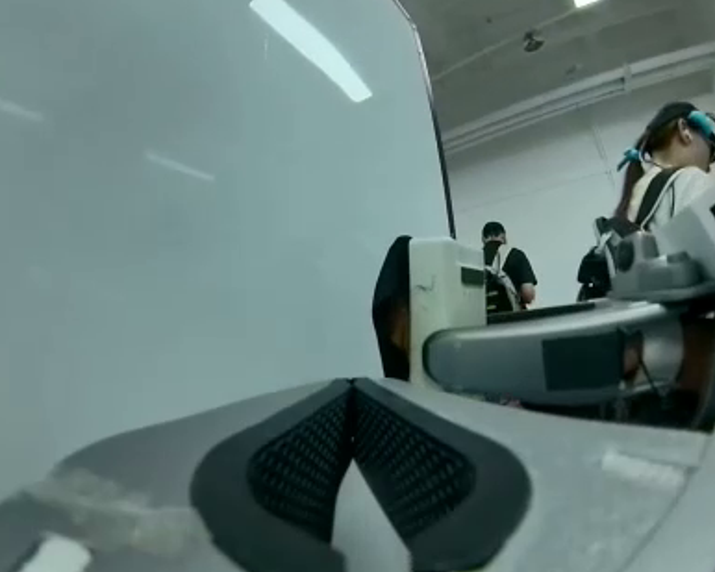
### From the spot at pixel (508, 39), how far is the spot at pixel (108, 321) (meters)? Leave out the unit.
2.846

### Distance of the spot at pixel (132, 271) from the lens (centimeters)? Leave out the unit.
10.5

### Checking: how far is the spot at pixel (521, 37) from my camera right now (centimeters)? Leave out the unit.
155.9

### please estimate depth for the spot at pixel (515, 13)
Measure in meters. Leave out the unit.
1.394

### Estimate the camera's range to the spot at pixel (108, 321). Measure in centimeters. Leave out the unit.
9.7

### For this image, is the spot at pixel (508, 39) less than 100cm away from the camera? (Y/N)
N

